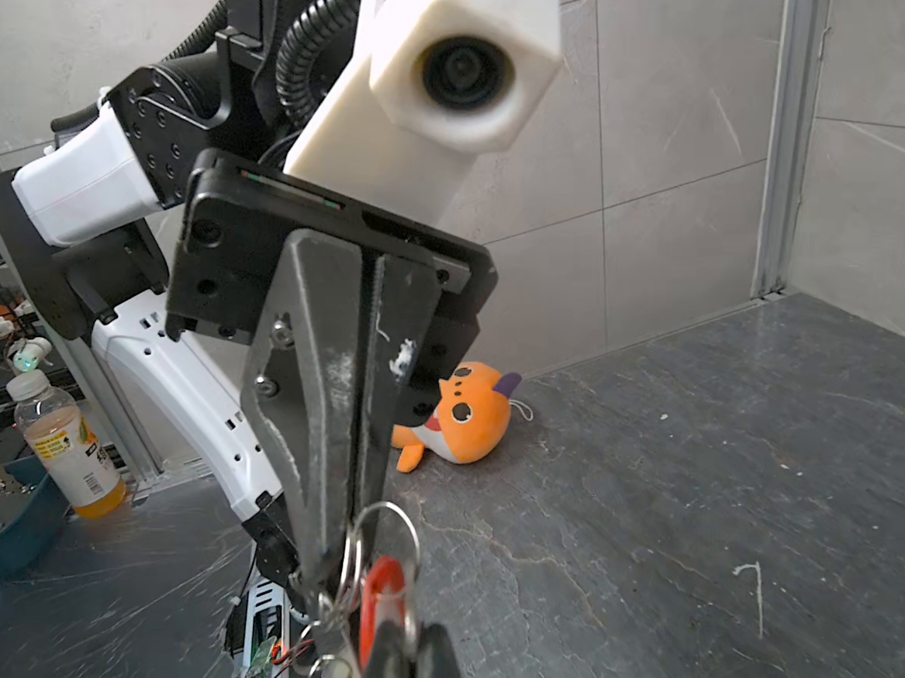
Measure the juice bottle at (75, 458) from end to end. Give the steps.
Physical size ≈ 20.2 cm
Endpoints: (20, 374), (110, 512)
Apparent size = √((110 − 20)² + (512 − 374)²) = 165 px
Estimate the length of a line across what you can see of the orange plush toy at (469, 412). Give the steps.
Physical size ≈ 16.9 cm
Endpoints: (409, 471), (510, 373)
Apparent size = √((510 − 409)² + (471 − 373)²) = 141 px
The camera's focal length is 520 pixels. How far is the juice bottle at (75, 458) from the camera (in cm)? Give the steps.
Depth = focal length × physical size ÷ apparent size = 520 × 20.2 ÷ 165 = 63.7 cm
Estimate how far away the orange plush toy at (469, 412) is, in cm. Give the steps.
Depth = focal length × physical size ÷ apparent size = 520 × 16.9 ÷ 141 = 62.3 cm
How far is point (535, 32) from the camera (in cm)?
10.1
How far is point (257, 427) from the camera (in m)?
0.164
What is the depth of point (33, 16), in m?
0.545
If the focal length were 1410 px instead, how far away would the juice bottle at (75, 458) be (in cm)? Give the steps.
Depth = focal length × physical size ÷ apparent size = 1410 × 20.2 ÷ 165 = 172.6 cm
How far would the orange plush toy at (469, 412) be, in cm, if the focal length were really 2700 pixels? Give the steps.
Depth = focal length × physical size ÷ apparent size = 2700 × 16.9 ÷ 141 = 323.6 cm
